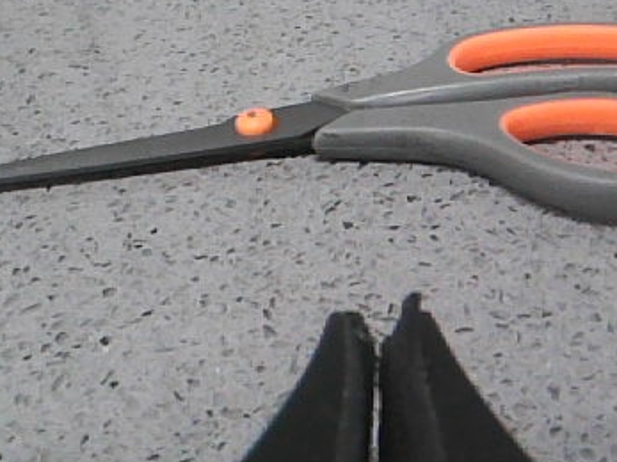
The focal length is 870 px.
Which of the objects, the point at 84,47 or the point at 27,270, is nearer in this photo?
the point at 27,270

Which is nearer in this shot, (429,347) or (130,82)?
(429,347)

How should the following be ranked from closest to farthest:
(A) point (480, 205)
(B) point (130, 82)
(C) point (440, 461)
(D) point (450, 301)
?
(C) point (440, 461) → (D) point (450, 301) → (A) point (480, 205) → (B) point (130, 82)

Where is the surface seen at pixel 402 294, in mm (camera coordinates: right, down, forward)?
(20, 13, 185)

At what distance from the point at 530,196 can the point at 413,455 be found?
12.8 cm

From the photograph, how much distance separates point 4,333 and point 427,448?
0.128m

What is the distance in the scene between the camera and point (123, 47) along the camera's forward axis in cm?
27.7

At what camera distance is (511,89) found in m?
0.224

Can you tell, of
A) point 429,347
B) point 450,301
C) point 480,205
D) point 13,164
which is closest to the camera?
point 429,347

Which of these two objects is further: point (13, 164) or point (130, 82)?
point (130, 82)

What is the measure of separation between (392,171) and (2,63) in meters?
0.134

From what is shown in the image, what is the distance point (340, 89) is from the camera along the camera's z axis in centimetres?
23.1

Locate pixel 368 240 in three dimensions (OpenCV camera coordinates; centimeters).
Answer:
(1.4, 0.2, 19.8)

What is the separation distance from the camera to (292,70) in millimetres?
258

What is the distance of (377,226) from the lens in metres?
0.202

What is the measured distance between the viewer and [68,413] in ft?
0.563

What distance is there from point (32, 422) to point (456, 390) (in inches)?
4.07

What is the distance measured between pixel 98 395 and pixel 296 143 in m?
0.080

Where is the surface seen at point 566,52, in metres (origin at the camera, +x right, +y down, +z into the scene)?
(0.072, -0.050, 0.237)

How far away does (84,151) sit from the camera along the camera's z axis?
9.03 inches

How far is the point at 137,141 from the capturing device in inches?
9.04

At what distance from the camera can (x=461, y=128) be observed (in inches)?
8.32

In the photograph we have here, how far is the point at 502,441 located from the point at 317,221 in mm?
124
